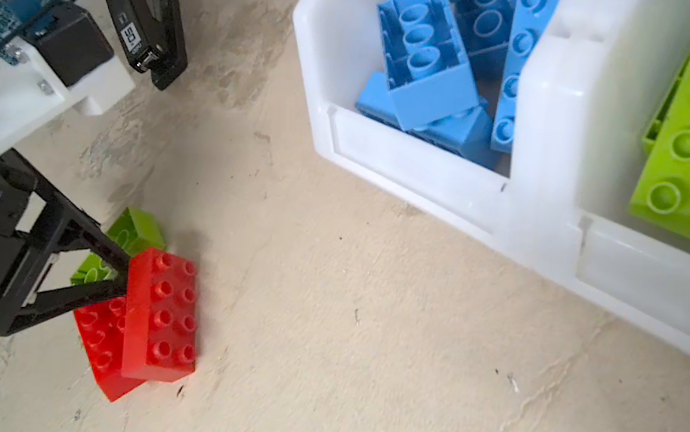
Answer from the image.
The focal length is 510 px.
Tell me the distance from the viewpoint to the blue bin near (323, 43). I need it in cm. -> About 21.6 centimeters.
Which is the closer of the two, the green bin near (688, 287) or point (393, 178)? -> It's the green bin near (688, 287).
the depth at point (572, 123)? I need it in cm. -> Close to 13.3 centimeters.
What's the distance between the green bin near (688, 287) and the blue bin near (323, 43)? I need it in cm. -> My estimate is 15.8 centimeters.
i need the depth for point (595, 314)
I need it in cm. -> 18.1 centimeters from the camera.
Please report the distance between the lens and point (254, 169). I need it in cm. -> Roughly 31.9 centimeters.
